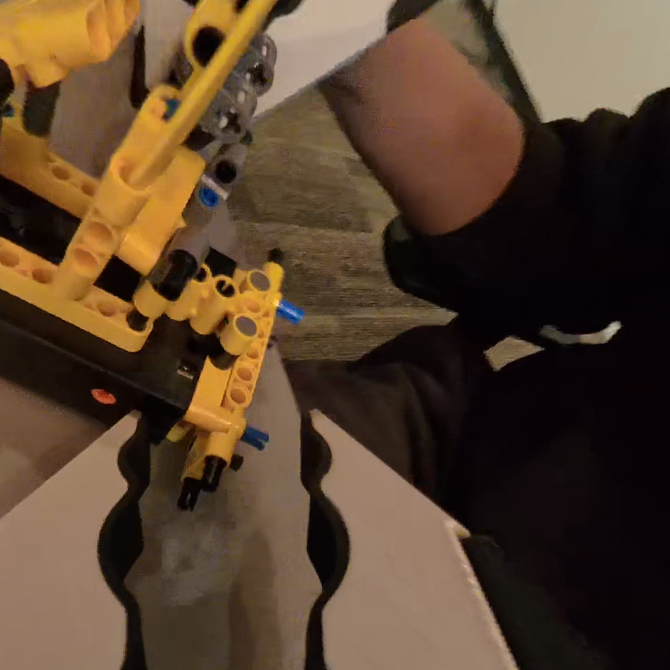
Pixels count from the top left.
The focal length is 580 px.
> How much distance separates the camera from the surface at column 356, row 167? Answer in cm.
Approximately 186.7 centimeters
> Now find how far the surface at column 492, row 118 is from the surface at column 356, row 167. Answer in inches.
Approximately 60.9 inches
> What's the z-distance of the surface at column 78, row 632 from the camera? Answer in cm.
Approximately 6.5 centimeters
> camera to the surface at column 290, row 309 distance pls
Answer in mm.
Approximately 181 millimeters
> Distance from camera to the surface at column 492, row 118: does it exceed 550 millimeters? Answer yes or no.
No
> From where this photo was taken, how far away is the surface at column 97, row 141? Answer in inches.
Approximately 8.5 inches
